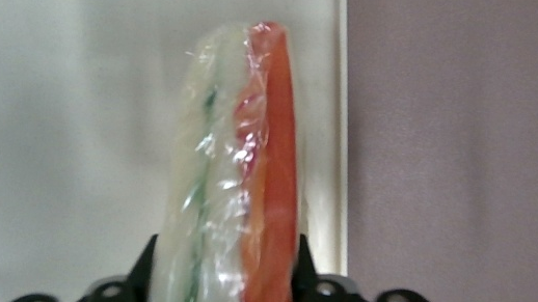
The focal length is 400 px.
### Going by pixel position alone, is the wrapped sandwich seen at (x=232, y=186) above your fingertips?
yes

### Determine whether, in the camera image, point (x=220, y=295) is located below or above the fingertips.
below

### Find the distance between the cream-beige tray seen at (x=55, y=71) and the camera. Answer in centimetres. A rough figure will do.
22

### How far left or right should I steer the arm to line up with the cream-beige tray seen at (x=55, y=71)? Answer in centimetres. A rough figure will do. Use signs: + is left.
10

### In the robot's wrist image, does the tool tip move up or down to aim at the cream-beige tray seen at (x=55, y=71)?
up

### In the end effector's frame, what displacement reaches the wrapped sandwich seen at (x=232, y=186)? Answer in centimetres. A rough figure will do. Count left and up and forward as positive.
0, 4, -3

